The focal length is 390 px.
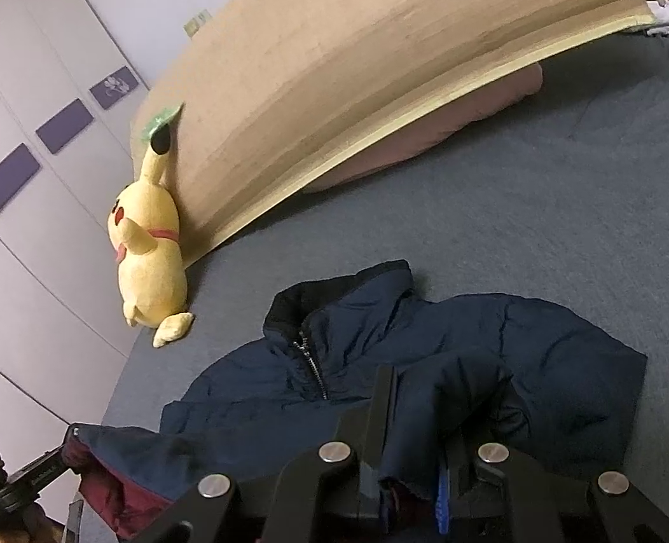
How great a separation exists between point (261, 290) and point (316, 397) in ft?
0.92

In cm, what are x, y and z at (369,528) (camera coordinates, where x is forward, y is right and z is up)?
(6.9, 0.5, -5.4)

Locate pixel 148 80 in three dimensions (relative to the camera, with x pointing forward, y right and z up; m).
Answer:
(1.726, -1.030, 0.989)

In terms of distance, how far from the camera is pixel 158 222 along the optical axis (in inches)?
29.45

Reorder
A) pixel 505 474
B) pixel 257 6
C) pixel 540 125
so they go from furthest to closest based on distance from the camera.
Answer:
pixel 257 6 > pixel 540 125 > pixel 505 474

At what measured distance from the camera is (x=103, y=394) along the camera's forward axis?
4.341 ft

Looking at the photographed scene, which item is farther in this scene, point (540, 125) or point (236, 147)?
point (236, 147)

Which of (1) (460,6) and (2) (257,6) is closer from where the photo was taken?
(1) (460,6)

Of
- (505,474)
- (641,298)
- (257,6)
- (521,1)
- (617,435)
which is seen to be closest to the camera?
(505,474)

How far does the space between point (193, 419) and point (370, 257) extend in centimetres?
32.1

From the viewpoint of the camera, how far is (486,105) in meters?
0.56

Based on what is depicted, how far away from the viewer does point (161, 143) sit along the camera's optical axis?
74.7 cm

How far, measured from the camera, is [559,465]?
187 mm

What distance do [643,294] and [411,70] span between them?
0.42 meters

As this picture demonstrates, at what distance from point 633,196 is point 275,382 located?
45.0 cm

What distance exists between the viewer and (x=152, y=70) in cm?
168.8

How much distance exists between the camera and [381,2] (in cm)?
45.7

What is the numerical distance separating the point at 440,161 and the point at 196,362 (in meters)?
0.51

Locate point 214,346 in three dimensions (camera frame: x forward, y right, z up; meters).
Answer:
(0.597, -0.194, -0.117)

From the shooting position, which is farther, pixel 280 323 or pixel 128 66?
pixel 128 66

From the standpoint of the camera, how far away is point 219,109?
2.225 feet

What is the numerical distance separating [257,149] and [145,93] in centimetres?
157.2

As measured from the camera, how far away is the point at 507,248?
0.39m
